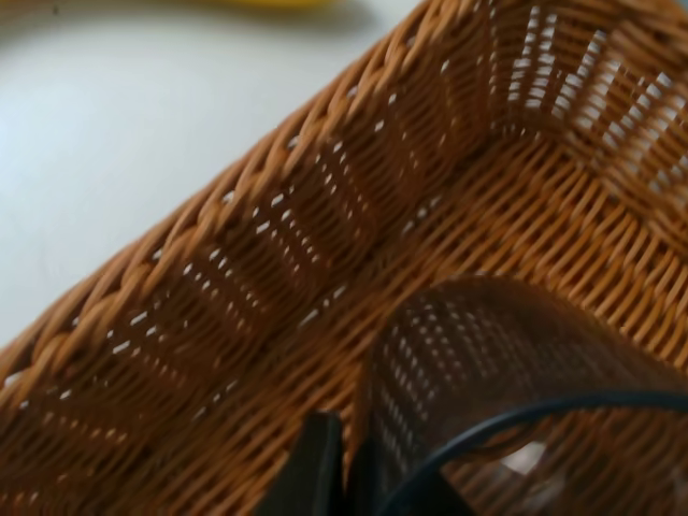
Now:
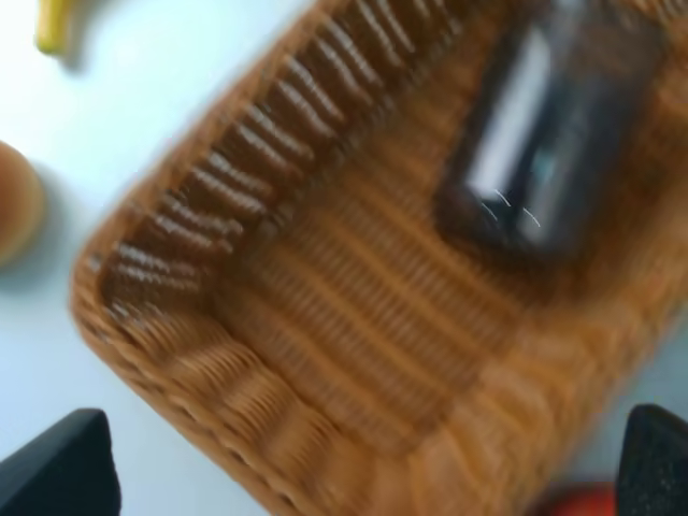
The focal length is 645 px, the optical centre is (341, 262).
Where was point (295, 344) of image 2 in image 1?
out of view
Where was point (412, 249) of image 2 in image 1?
out of view
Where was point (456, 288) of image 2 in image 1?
out of view
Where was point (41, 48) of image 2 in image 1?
out of view
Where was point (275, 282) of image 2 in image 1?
out of view
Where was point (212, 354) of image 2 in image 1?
out of view
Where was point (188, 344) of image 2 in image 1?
out of view
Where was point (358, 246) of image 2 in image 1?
out of view
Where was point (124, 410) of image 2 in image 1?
out of view
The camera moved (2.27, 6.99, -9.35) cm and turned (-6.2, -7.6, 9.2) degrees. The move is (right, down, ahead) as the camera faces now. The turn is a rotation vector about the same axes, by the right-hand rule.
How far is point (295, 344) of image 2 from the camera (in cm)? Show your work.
Same point in image 1: out of view, so can't triangulate
Depth by eye ≈ 30.0 cm
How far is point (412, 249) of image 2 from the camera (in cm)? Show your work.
Same point in image 1: out of view, so can't triangulate
Depth by eye ≈ 30.1 cm
